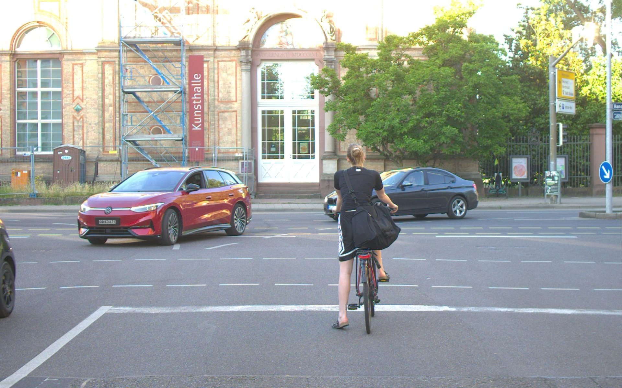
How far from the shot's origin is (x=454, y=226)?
1075 inches

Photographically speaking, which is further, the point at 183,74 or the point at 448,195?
the point at 183,74

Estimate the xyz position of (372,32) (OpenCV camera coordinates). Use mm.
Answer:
(2725, -6702, 47538)

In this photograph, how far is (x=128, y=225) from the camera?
21.7 metres

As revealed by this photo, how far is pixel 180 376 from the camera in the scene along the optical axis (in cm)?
814

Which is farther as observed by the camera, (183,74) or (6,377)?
(183,74)

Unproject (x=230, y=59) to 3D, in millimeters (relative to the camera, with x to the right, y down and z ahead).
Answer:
(-3369, -5598, 47620)

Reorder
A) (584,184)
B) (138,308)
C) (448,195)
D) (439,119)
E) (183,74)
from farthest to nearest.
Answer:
(584,184) > (183,74) > (439,119) > (448,195) > (138,308)

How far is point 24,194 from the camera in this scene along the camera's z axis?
143 ft

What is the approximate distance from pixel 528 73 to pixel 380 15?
8.54 metres

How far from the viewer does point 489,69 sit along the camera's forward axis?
141ft

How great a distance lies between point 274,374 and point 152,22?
40839mm

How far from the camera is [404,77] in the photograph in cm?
4353

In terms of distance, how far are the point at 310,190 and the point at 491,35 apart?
9990 mm

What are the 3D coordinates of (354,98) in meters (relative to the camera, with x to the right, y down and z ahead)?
(1.80, -3.60, 43.67)

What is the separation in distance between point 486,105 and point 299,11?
910cm

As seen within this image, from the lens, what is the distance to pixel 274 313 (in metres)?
11.6

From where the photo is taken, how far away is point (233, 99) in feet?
156

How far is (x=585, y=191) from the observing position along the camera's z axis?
48220mm

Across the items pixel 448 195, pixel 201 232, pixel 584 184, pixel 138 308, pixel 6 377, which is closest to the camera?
pixel 6 377

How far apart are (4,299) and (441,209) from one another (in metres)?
19.8

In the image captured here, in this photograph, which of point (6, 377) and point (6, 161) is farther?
point (6, 161)

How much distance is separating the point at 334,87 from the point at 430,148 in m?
4.53
